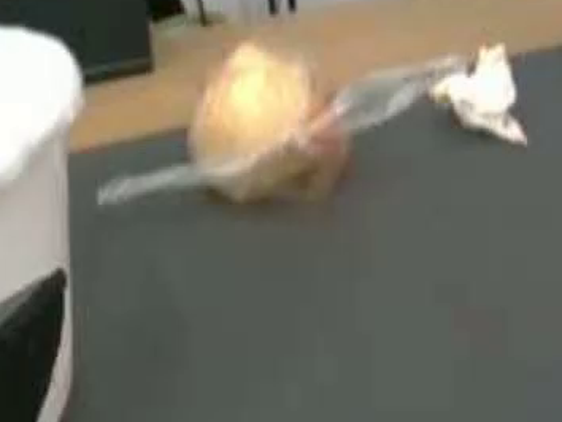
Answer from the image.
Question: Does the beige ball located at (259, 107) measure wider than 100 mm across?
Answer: No

